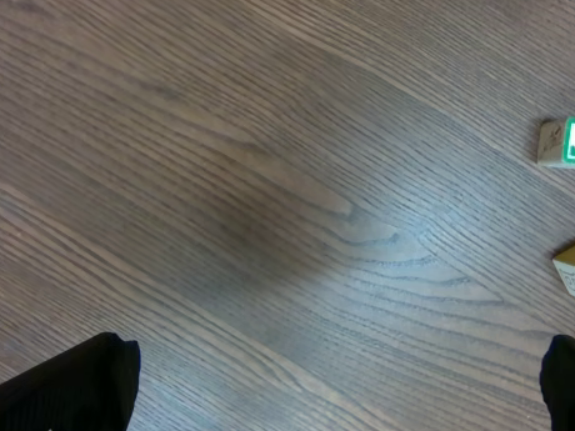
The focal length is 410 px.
point (205, 188) range from camera	30.0 centimeters.
point (565, 188) ↔ point (366, 26) distance	18.8 centimeters.
line length point (409, 200) to point (171, 350)	20.8 centimeters.
range to point (409, 200)	29.0 centimeters.
depth at point (366, 26)	28.6 centimeters.
